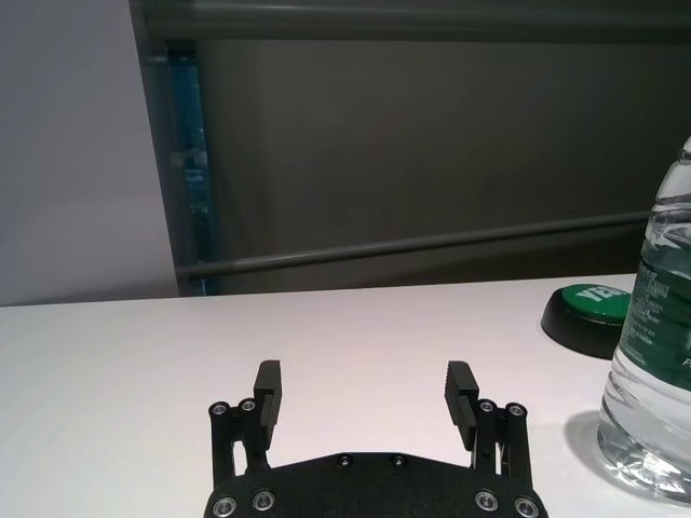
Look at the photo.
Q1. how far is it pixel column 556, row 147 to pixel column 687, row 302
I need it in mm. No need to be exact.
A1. 905 millimetres.

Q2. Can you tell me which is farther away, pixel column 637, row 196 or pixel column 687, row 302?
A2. Pixel column 637, row 196.

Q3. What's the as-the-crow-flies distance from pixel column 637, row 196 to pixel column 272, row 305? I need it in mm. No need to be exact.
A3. 1079 millimetres.

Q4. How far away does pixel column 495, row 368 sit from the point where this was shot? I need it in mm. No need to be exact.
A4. 330 millimetres.

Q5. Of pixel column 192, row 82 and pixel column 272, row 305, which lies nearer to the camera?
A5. Pixel column 272, row 305.

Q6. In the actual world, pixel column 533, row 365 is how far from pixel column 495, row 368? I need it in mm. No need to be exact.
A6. 33 millimetres.

